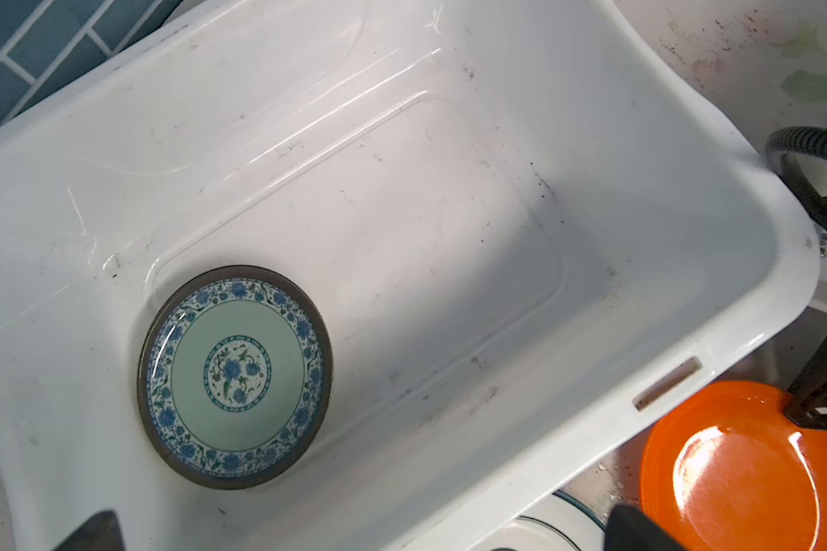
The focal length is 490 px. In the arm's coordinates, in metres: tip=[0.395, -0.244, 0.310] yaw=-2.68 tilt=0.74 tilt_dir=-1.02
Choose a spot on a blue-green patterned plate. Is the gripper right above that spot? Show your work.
Blue-green patterned plate: pixel (236, 356)
Where the gripper would land: (387, 426)
Gap right in the picture ≈ -0.116 m
Gap up in the picture ≈ 0.049 m
Picture right, in the arm's axes = (cos(yaw), sin(yaw)) = (cos(-2.68), sin(-2.68)) = (-0.895, -0.445)
Picture up, in the arm's axes = (-sin(yaw), cos(yaw)) = (0.445, -0.895)
Move = gap right × picture right + gap up × picture up = -0.116 × (-0.895, -0.445) + 0.049 × (0.445, -0.895) = (0.126, 0.008) m
Goal = tip + move = (0.395, -0.244) + (0.126, 0.008) = (0.521, -0.236) m
Length of the move = √(0.126² + 0.008²) = 0.126 m
Lined up (within 0.02 m)? 0.126 ≥ 0.02, so no
